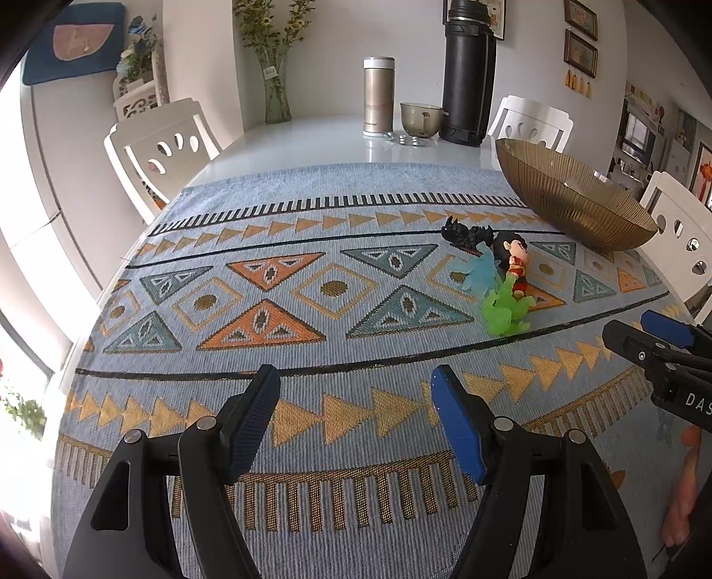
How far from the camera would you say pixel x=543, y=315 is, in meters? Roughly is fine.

Maybe 0.17 m.

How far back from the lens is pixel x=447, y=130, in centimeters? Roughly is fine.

Around 53 cm.

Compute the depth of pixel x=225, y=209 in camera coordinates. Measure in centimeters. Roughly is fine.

The camera is 29 cm from pixel x=225, y=209.

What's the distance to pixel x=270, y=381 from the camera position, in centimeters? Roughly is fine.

Roughly 10 cm.

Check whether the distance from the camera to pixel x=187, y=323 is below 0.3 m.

Yep.

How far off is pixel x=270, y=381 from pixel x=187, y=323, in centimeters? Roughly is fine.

~11 cm

